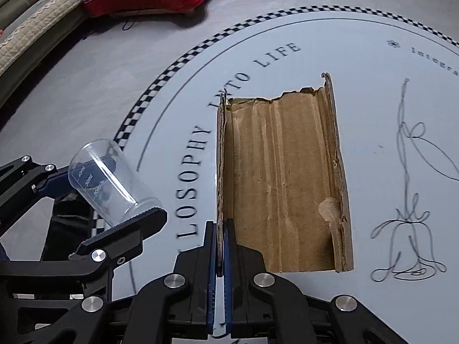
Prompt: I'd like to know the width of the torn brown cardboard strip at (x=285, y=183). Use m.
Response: ~0.059 meters

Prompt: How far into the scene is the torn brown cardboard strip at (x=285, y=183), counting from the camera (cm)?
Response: ~11.8 centimeters

